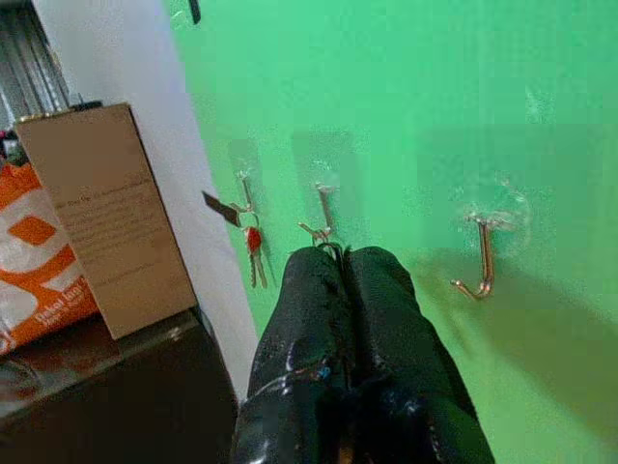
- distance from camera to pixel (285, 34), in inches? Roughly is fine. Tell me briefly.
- Approximately 7 inches.
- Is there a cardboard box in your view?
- Yes, a brown cardboard box stands on the left.
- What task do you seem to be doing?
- I seem to be hanging something on a hook or taking it off.
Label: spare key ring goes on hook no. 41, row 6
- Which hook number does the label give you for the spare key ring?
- Hook no. 41
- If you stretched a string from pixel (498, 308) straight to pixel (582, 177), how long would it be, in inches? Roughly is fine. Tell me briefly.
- Straight line: 2 inches.
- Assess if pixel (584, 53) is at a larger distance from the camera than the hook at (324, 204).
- nope
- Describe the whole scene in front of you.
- A bright green surface has three metal hooks mounted on clear adhesive pads, and a bunch of keys with a red part hangs from the left one. Black gripper fingers reach up toward the middle hook from the bottom of the view. To the left are a pale wall, a brown cardboard box and an orange and white bag on a dark surface.
